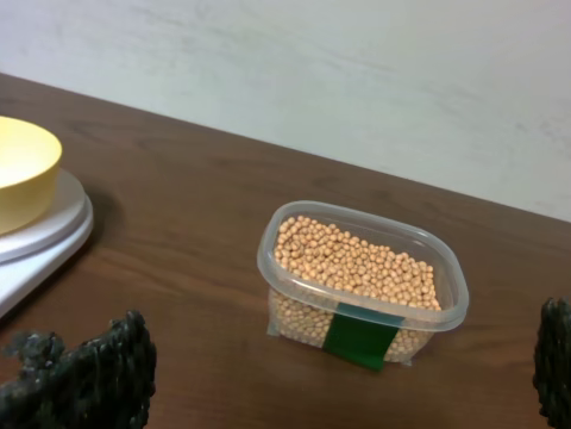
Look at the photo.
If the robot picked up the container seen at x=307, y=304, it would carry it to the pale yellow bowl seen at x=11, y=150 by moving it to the left in the frame.
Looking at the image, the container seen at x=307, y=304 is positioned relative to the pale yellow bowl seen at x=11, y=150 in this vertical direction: down.
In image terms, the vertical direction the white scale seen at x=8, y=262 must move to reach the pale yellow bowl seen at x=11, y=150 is up.
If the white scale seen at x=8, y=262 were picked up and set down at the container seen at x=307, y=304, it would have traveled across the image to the right.
